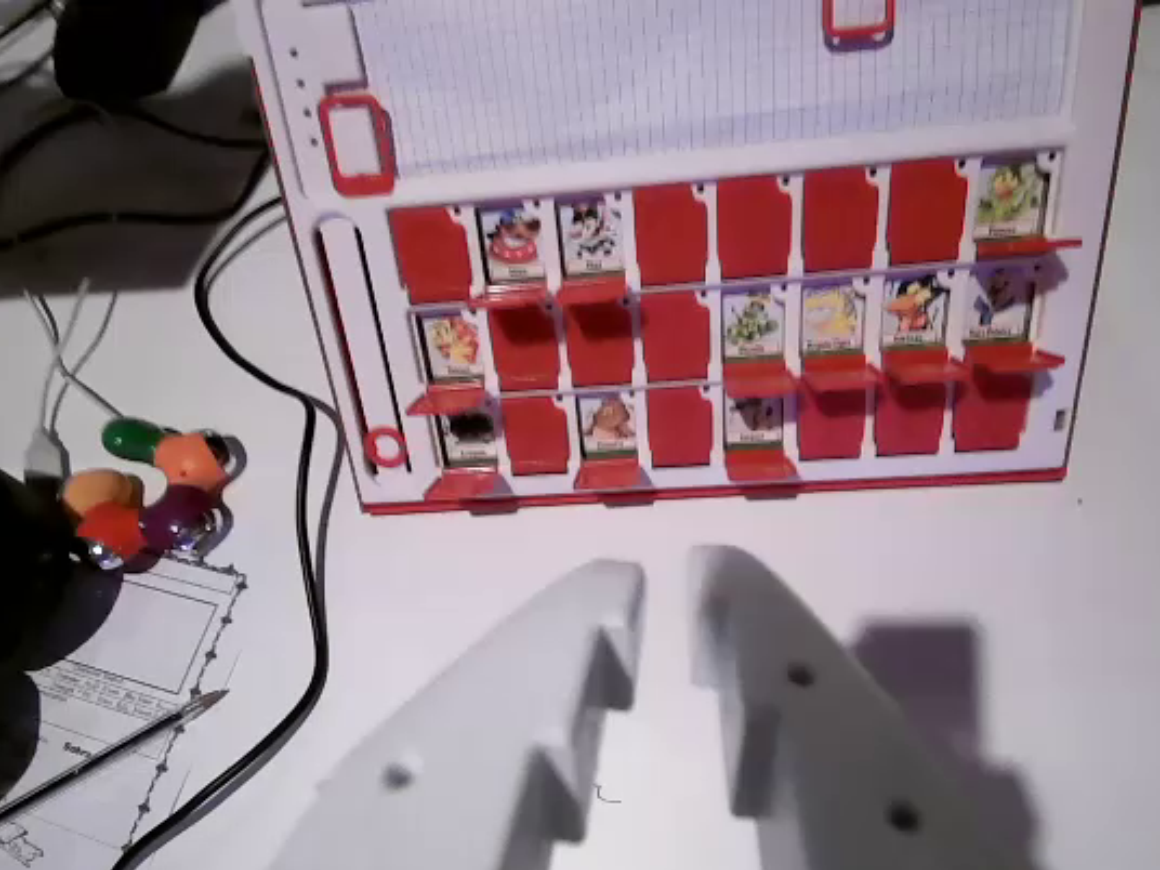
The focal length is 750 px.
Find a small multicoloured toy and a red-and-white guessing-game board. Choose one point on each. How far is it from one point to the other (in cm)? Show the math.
Small multicoloured toy: pixel (161, 490), depth ≈ 37.1 cm
Red-and-white guessing-game board: pixel (706, 325), depth ≈ 30.3 cm
Gap across the image ≈ 26.8 cm
Depth gap = 37.1 - 30.3 = 6.8 cm
Straight-line distance = sqrt(gap across the image^2 + depth gap^2) = sqrt(26.8^2 + 6.8^2) = 27.6 cm
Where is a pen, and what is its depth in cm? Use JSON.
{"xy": [76, 773], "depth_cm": 32.5}
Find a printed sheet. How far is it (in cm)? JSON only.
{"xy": [122, 693], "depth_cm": 33.7}
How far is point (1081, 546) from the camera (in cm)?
31.2
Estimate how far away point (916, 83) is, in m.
0.264
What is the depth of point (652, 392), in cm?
31.6
